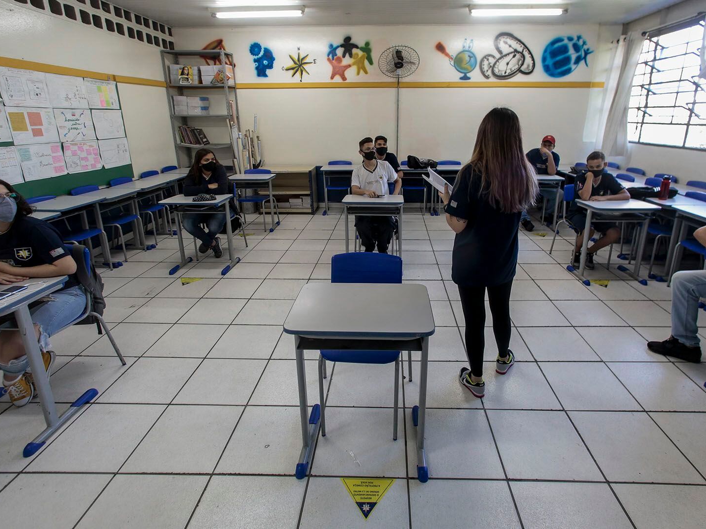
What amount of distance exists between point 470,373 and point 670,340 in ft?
4.94

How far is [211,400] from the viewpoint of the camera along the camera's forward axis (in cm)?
238

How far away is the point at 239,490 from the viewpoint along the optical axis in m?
1.79

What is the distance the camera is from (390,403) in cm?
228

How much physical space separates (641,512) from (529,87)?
6.84m

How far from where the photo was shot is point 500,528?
1.53 m

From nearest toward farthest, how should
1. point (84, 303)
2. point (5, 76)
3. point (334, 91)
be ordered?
point (84, 303) < point (5, 76) < point (334, 91)

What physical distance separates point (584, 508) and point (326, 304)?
4.55ft

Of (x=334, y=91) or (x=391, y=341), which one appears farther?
(x=334, y=91)

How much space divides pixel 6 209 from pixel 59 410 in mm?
1128

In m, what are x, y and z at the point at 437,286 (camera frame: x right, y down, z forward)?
(0.84, 0.21, 3.87)

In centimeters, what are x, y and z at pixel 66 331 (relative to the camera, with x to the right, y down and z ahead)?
(-218, 52, 327)

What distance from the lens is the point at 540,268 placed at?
4270 mm

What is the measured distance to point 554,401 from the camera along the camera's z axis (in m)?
2.20

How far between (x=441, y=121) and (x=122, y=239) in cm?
530

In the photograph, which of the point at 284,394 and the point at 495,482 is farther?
the point at 284,394

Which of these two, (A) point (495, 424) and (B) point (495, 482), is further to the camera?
(A) point (495, 424)

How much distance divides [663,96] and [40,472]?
7.53 meters

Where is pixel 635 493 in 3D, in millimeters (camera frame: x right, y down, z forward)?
(1221, 989, 1625)

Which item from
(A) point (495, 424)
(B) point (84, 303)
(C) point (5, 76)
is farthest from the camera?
(C) point (5, 76)

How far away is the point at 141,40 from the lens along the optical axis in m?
6.15

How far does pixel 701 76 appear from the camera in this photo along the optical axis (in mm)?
4359

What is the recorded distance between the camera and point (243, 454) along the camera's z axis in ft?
6.49
